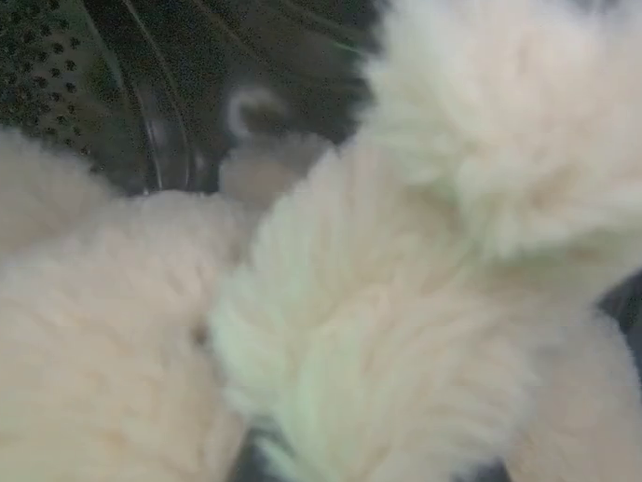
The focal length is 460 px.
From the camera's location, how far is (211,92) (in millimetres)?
407

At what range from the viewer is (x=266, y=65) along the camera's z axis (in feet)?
1.305

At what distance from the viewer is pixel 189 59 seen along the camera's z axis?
1.295 ft

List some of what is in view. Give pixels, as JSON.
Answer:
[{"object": "drum", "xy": [35, 52]}, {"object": "plush laundry", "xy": [351, 314]}]

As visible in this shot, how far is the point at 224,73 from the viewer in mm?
401

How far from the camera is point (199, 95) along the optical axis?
408 millimetres
